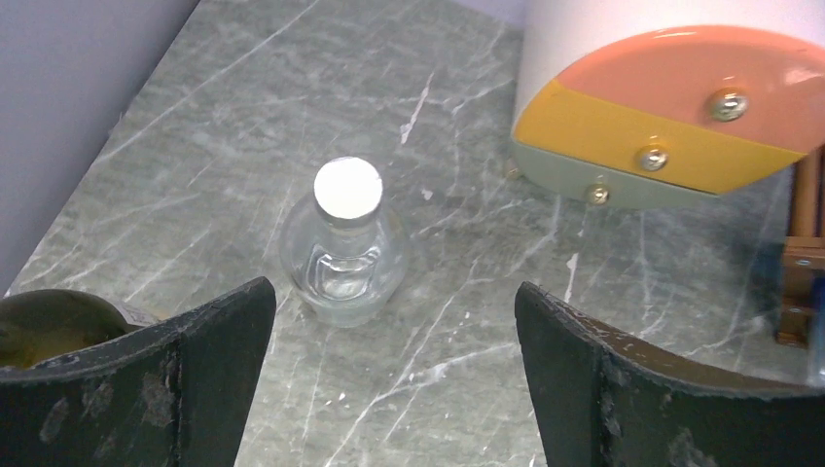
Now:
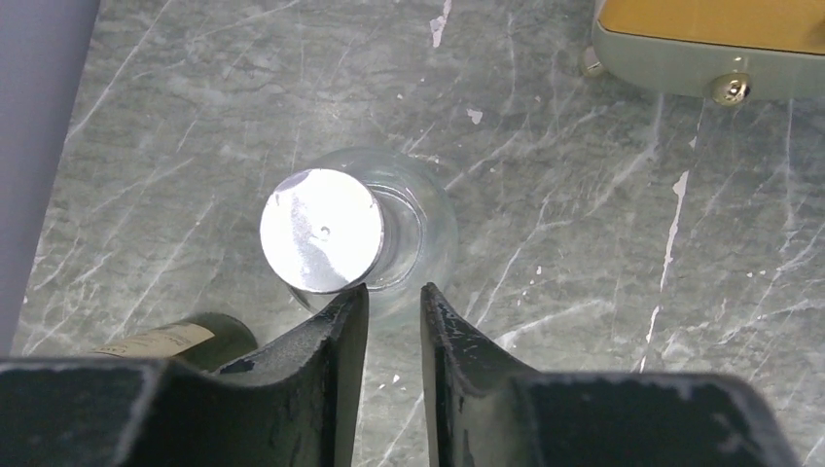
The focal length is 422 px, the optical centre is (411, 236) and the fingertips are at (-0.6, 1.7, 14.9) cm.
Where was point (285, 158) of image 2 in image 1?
[276, 204]
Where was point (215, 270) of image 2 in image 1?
[198, 286]
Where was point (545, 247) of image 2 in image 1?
[472, 297]
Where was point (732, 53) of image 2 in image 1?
[595, 169]
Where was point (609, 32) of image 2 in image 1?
[520, 144]
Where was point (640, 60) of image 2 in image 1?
[541, 167]
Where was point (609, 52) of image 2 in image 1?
[521, 158]
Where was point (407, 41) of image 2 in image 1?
[382, 136]
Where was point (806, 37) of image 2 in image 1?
[632, 164]
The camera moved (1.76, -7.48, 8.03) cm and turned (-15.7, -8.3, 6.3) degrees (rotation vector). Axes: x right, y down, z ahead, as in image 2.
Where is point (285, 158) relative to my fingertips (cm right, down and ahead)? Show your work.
Same point in image 1: (276, 204)
Lens distortion: small
With the camera's turn undone = (276, 204) rotated by (15.7, 8.3, -6.3) degrees = (326, 98)
Shift in y = 98 - 158 = -60 px
Pixels from centre = 98 - 236 = -138 px
Depth = (focal length * move down - pixels from centre * move ahead) / shift = (422 * (-7.48) - (-138) * 8.03) / (-60) = (-3156.56 - (-1108.14)) / (-60) = -2048.42 / (-60) = 34.1 cm
Right of the camera = (x - centre x) * depth / focal length = (285 - 411) * 34.1 / 422 = -10.2 cm
Down from the camera = (y - centre y) * depth / focal length = (158 - 236) * 34.1 / 422 = -6.3 cm
Offset = (right, down, depth) - fingertips = (-10.2, -6.3, 34.1) - (-0.6, 1.7, 14.9) = (-9.6, -8.0, 19.2) cm
Would closing now pinch that exact spot? no
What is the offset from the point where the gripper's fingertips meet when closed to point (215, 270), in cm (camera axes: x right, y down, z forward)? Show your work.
Same point in image 1: (198, 286)
Lens distortion: small
With the camera's turn undone = (198, 286) rotated by (15.7, 8.3, -6.3) degrees = (270, 189)
Shift in y = 189 - 270 = -81 px
Pixels from centre = 189 - 236 = -47 px
Depth = (focal length * move down - pixels from centre * move ahead) / shift = (422 * (-7.48) - (-47) * 8.03) / (-81) = (-3156.56 - (-377.41)) / (-81) = -2779.15 / (-81) = 34.3 cm
Right of the camera: about -16.1 cm
Down from the camera: about 2.9 cm
Offset = (right, down, depth) - fingertips = (-16.1, 2.9, 34.3) - (-0.6, 1.7, 14.9) = (-15.5, 1.2, 19.4) cm
Would closing now pinch that exact spot? no
